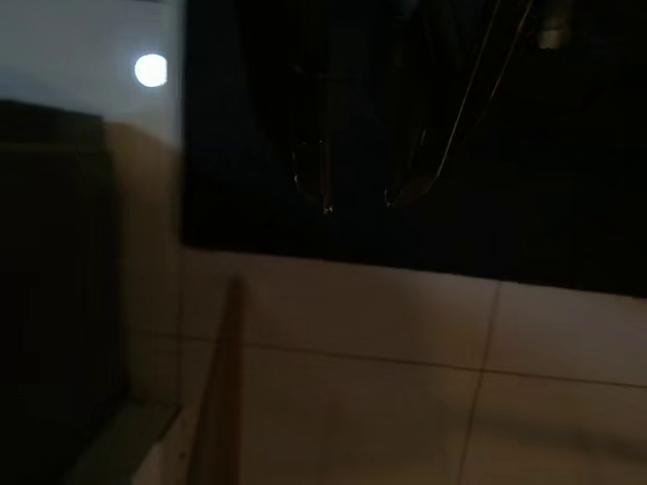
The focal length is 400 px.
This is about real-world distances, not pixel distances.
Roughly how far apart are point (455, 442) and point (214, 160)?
0.668 metres

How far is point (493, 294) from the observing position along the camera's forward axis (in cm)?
65.9

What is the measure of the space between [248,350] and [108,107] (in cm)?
44.3

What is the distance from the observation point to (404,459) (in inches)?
30.57

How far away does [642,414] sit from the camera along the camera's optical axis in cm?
75.7

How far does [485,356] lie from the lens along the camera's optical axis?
0.700 m

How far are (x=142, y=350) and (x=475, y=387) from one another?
607 millimetres

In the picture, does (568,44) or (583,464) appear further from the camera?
(583,464)

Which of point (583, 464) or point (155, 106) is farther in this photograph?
point (583, 464)

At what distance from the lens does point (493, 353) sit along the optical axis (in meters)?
0.698

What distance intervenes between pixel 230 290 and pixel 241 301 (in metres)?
0.026

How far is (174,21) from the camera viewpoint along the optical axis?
55.4 centimetres

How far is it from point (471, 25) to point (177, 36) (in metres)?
0.606

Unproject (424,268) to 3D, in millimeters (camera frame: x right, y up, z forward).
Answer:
(163, -31, 644)

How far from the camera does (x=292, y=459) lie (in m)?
0.784

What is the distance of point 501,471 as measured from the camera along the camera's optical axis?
772 mm

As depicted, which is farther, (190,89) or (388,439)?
(388,439)

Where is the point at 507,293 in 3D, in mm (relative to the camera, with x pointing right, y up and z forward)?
(306, -74, 658)

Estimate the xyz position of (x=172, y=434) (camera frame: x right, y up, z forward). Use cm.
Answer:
(-27.3, -33.9, 72.4)

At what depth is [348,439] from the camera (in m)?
0.774

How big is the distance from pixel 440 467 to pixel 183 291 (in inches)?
23.28
